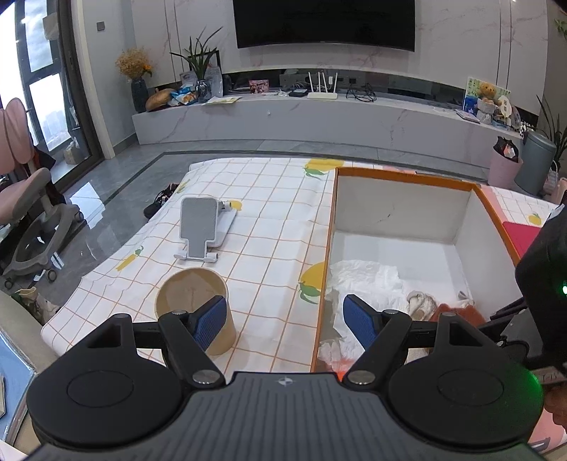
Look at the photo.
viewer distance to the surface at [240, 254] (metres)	0.40
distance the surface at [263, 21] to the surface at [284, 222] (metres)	1.69
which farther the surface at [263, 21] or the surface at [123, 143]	surface at [123, 143]
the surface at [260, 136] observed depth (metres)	1.80
